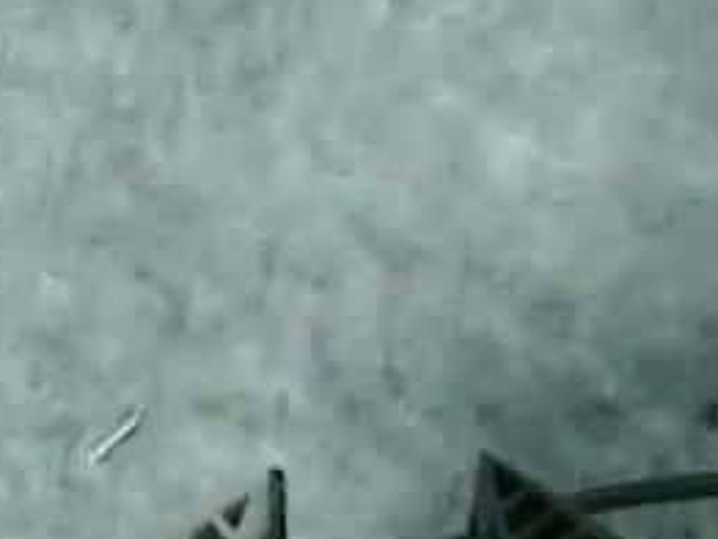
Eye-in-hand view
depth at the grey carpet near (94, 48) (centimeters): 19.5
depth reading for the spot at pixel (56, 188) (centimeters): 19.1
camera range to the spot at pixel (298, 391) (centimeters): 18.2
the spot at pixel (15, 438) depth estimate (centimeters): 18.4
